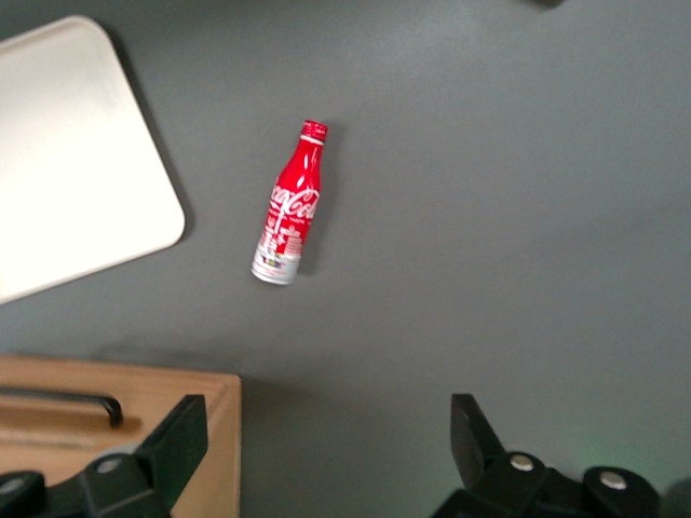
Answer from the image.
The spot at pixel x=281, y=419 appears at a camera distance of 22.8 inches.
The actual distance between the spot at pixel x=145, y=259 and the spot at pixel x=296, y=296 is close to 7.8 inches.
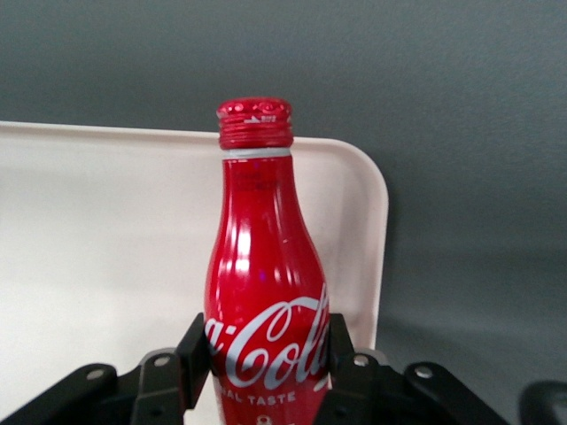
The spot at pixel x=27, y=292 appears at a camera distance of 9.1 inches.
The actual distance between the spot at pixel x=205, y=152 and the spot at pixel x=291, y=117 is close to 2.3 inches.
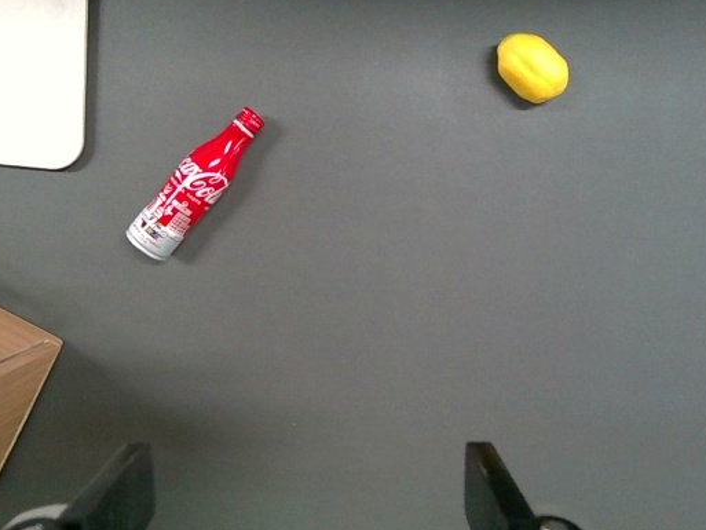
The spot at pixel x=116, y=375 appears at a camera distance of 24.2 inches.
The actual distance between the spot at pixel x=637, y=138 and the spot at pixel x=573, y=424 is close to 13.5 inches.
